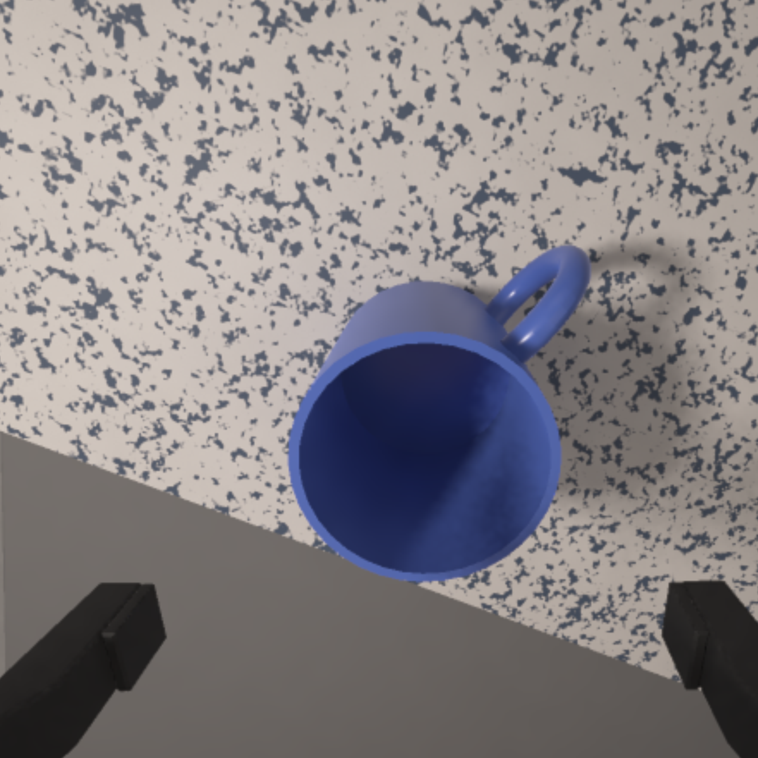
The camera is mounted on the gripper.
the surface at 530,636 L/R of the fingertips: right
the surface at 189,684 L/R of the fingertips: left
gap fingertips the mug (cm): 16.3
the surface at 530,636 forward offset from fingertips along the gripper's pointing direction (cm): 17.0
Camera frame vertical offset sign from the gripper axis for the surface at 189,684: down
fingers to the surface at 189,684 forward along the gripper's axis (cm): 16.0
